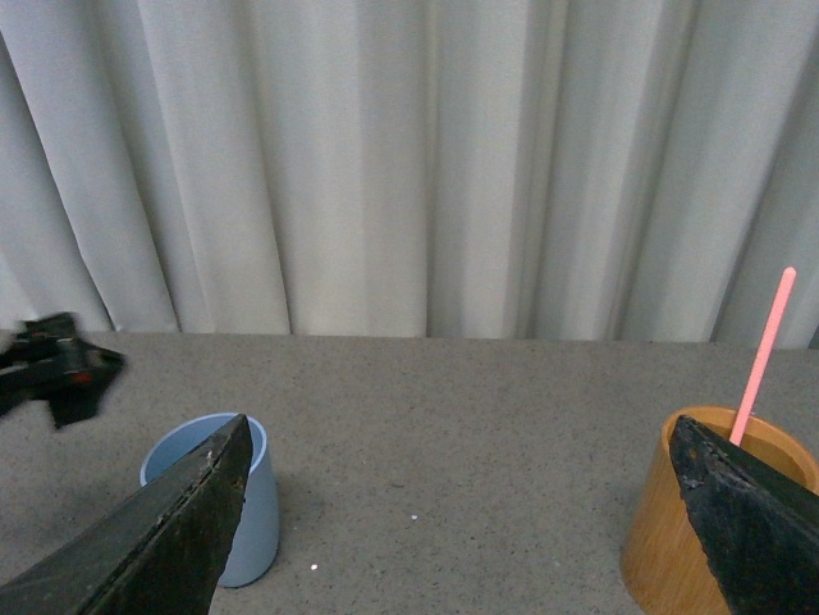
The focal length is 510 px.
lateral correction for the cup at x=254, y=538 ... left
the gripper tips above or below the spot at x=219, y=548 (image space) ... above
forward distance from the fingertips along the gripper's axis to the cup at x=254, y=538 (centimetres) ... 14.2
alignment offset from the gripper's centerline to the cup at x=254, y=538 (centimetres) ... left by 11.3; down by 23.0
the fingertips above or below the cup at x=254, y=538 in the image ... above
